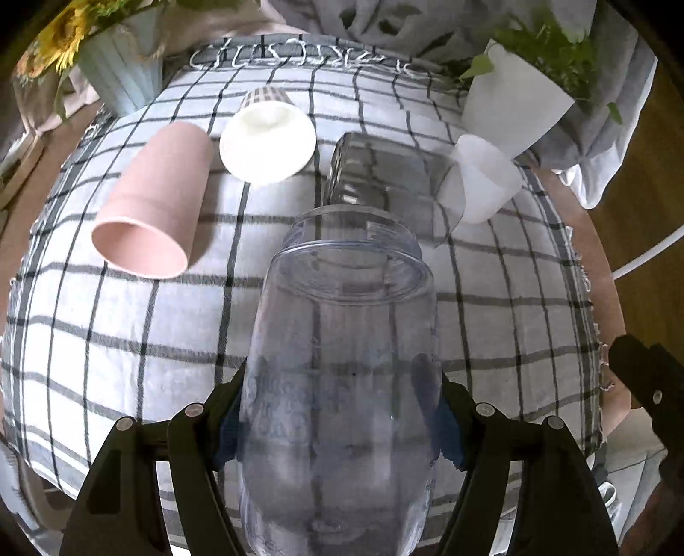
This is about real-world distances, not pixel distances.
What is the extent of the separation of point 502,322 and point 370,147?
17.8cm

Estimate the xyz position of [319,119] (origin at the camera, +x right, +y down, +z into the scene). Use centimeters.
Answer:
(-2.1, -19.1, 25.1)

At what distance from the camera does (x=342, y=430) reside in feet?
0.213

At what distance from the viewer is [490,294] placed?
0.666ft

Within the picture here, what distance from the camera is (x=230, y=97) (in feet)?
0.829

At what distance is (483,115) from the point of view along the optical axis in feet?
0.867

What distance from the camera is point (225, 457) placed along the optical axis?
0.064 m

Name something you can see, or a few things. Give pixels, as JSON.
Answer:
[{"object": "checked tablecloth", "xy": [107, 342]}]

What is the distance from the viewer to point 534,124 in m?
0.222

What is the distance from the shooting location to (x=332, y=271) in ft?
0.278

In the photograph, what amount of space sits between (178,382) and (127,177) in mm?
137

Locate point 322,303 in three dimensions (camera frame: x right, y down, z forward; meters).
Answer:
(-0.005, 0.004, 0.080)

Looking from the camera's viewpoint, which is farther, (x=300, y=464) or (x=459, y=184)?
(x=459, y=184)

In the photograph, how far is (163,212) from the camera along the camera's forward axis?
12.0 centimetres

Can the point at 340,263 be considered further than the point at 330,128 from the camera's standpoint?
No

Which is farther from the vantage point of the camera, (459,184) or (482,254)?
(482,254)

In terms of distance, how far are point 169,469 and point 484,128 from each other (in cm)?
50.0

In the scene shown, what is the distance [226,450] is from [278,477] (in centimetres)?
1.9
